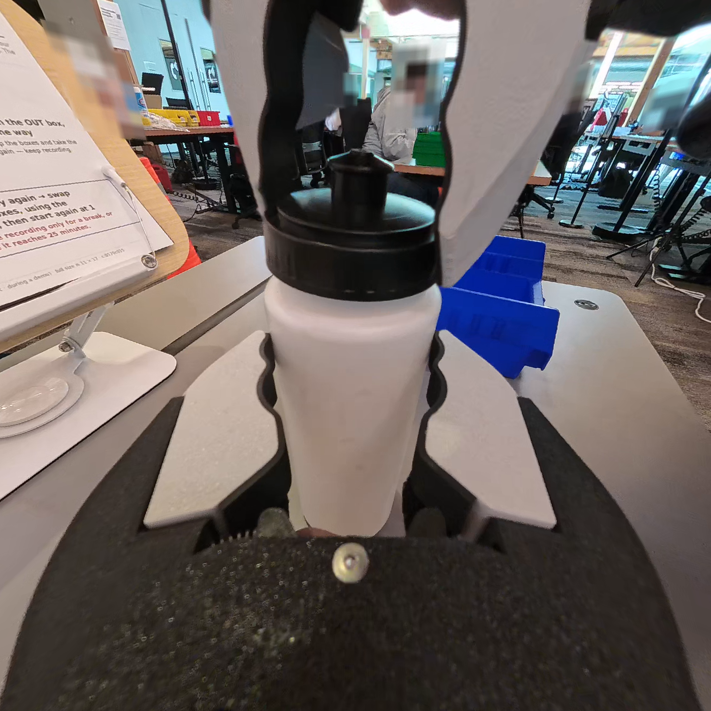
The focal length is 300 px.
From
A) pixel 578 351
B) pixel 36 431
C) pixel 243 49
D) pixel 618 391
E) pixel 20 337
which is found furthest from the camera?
pixel 578 351

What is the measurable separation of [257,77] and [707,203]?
12.276 ft

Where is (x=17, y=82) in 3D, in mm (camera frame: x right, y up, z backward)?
(-257, 208, -227)

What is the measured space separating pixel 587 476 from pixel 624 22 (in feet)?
0.44

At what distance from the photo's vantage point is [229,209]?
3204mm

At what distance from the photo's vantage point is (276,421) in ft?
0.26

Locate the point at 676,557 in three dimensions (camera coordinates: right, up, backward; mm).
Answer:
(226, -142, -210)

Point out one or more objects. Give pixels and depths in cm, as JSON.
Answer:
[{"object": "wooden board", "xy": [169, 211], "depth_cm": 30.9}, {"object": "blue bin", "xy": [500, 319], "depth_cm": 30.6}, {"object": "black screw lid", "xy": [352, 250], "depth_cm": 8.3}, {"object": "table", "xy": [615, 384], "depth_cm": 34.7}, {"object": "white bottle", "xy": [352, 384], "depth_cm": 10.8}]

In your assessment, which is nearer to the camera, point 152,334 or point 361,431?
point 361,431

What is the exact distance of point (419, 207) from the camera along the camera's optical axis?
0.10 meters

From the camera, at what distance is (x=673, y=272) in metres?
2.28

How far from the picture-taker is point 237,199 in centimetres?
311.1

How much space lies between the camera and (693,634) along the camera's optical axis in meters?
0.18

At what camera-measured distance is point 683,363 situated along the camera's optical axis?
4.832 feet

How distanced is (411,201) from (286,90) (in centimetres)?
5.1

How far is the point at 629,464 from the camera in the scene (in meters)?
0.27

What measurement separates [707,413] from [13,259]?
6.549 feet

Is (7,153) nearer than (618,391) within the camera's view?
Yes
